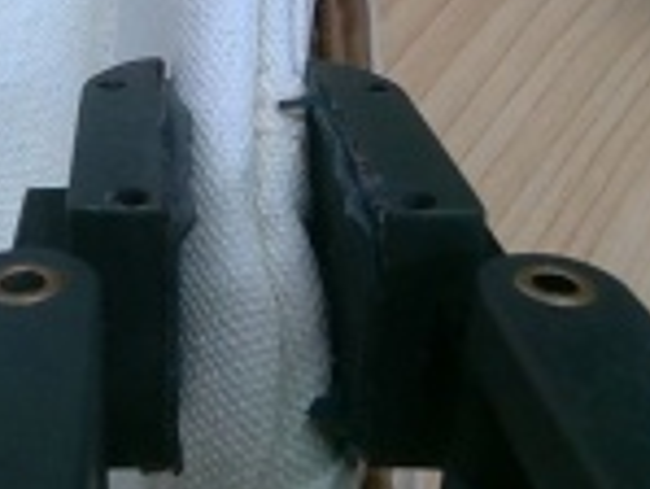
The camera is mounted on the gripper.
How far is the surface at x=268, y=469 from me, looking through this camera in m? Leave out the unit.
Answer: 0.095
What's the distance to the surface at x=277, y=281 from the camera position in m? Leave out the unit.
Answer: 0.098
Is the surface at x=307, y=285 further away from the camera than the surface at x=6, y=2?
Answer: Nope
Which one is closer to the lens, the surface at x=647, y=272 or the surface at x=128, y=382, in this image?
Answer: surface at x=128, y=382
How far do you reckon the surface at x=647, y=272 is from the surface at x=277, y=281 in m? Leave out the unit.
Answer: 0.161
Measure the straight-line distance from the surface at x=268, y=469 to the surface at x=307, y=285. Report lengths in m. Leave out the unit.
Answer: 0.019
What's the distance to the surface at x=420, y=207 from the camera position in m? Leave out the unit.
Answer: 0.087
